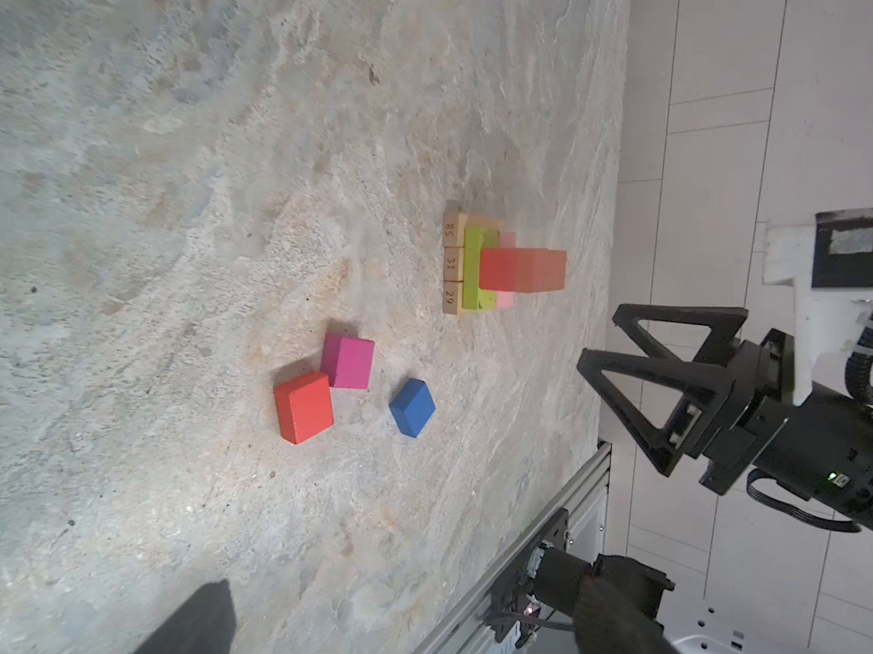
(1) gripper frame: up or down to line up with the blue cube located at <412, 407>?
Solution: down
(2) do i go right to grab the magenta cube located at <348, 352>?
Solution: no
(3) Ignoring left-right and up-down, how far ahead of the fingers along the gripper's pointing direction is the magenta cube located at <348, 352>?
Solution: 190 millimeters
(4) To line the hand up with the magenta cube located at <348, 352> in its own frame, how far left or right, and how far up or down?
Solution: 32 millimeters to the left / 46 millimeters down
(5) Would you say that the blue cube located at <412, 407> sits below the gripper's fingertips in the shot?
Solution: no
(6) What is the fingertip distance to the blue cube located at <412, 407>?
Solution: 249 millimeters
